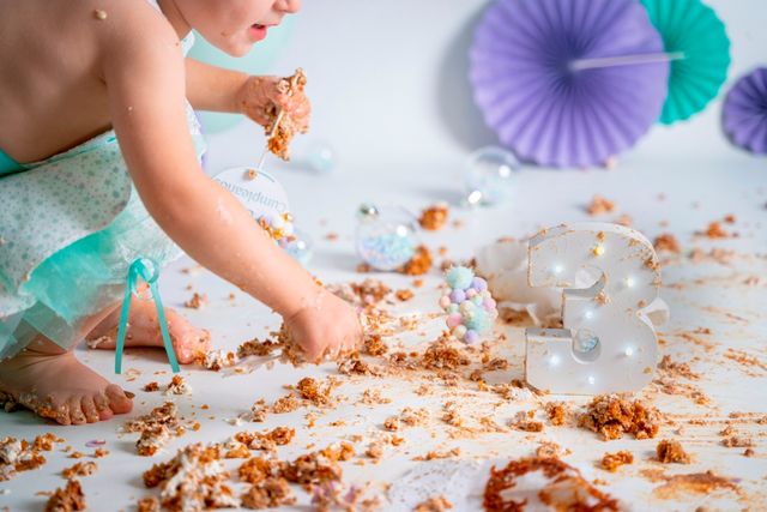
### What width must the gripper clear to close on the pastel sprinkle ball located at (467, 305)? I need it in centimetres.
5.4cm, roughly.

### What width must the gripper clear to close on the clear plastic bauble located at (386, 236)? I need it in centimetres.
8.3cm, roughly.

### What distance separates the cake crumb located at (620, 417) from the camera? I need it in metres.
Maybe 1.531m.

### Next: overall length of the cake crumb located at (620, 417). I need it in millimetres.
I'd say 77mm.

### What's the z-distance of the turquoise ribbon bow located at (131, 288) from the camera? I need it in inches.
I'd estimate 60.7in.

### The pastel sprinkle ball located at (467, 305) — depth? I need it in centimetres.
The depth is 159.4cm.

